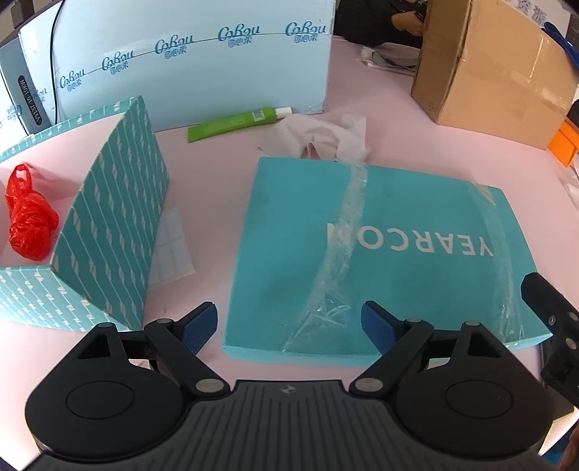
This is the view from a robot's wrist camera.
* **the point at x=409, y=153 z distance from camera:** 34.1 cm
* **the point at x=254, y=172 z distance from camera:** 30.6 cm
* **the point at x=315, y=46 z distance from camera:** 28.8 cm
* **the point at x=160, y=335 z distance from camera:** 8.4 cm
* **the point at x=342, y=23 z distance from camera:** 62.6 cm
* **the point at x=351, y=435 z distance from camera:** 4.4 cm
